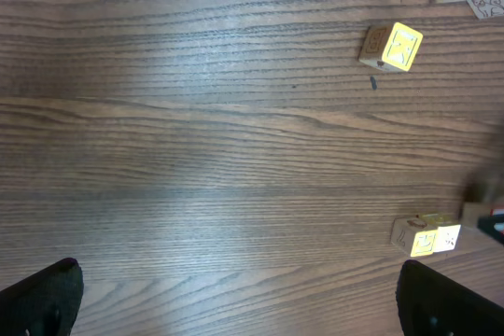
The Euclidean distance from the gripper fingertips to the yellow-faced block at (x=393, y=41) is 0.229 m.
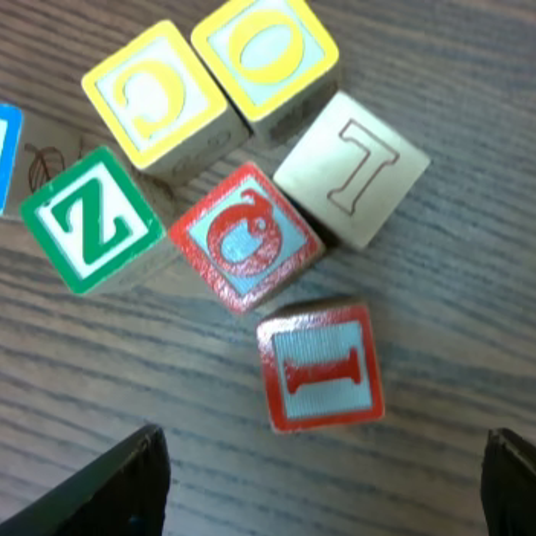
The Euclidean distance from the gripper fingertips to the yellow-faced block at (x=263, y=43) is 0.100 m.
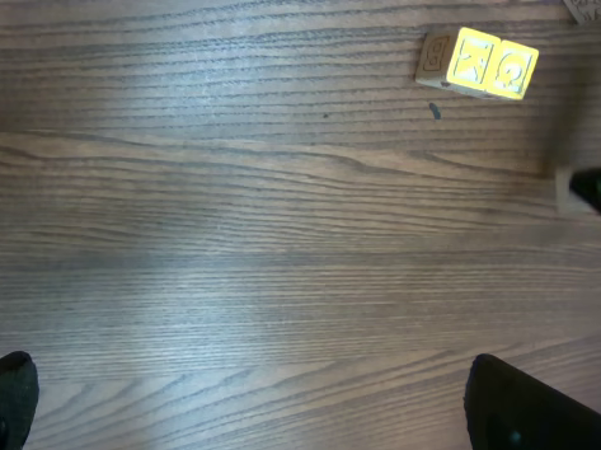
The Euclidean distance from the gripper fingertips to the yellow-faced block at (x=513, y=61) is 0.257 m.
